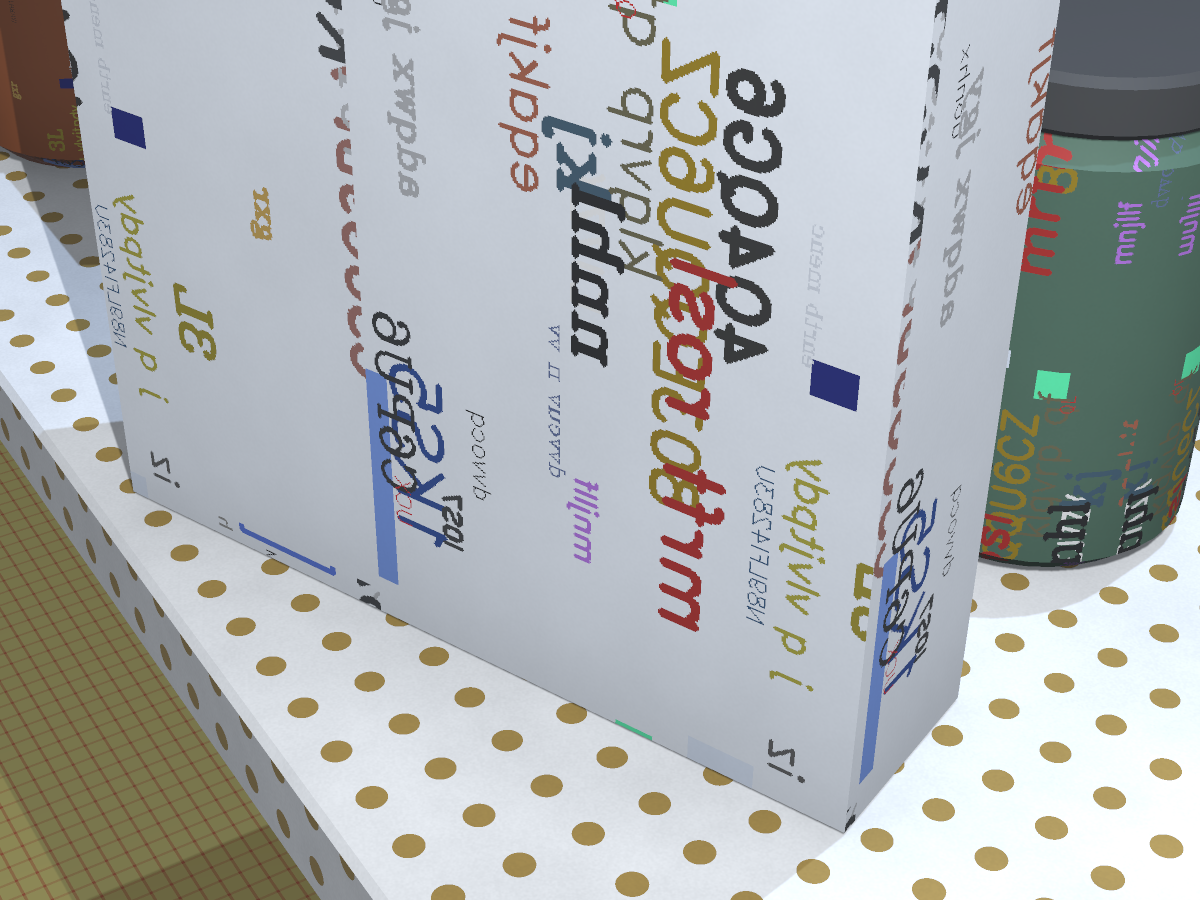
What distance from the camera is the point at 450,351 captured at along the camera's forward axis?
44.0cm

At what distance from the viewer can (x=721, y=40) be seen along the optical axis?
0.360 metres

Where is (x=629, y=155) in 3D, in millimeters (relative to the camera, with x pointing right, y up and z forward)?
(6, 56, 385)

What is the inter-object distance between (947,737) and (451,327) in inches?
5.78

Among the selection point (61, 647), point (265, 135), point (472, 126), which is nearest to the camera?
point (472, 126)

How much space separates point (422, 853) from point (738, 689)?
0.076m

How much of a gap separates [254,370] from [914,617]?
0.167m

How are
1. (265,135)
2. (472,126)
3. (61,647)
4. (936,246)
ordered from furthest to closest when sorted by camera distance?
1. (61,647)
2. (265,135)
3. (472,126)
4. (936,246)

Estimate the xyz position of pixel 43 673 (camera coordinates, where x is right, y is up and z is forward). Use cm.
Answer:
(-40.4, -16.2, 147.9)

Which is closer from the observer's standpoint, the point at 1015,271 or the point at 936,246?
the point at 936,246

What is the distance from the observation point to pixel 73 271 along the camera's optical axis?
636 millimetres

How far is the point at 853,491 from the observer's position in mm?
391

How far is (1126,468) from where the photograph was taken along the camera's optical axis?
496 mm

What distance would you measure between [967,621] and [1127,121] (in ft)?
0.381

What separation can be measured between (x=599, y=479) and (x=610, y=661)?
49 millimetres

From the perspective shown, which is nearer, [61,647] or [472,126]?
[472,126]

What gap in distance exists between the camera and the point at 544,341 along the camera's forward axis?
42.1 centimetres

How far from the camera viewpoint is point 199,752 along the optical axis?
1413mm

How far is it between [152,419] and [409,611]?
8.6cm

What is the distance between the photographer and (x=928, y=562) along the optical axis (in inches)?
16.70

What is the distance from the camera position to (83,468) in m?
0.549

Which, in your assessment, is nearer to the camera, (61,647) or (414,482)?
(414,482)

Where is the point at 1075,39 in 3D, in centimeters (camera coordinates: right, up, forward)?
(10.7, 9.2, 45.7)
